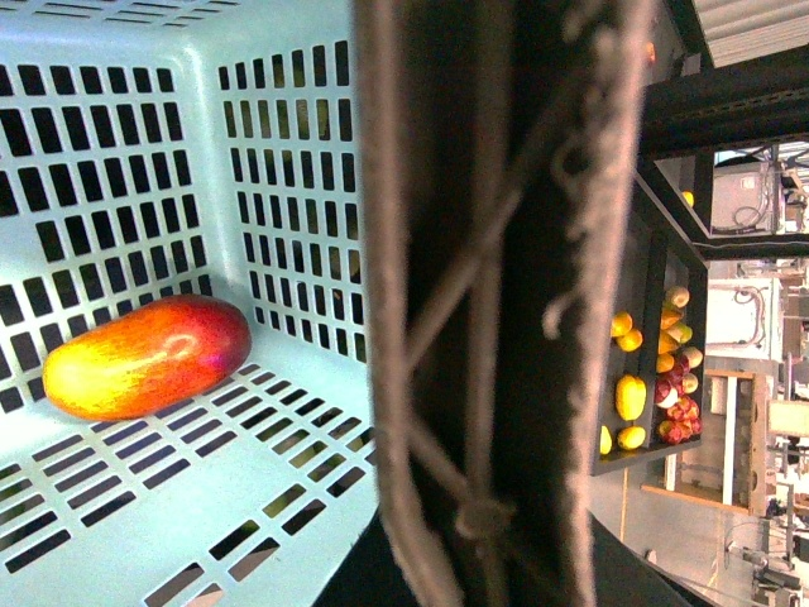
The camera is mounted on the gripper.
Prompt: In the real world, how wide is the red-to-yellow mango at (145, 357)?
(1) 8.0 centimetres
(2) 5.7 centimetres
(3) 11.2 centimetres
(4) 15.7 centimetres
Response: 2

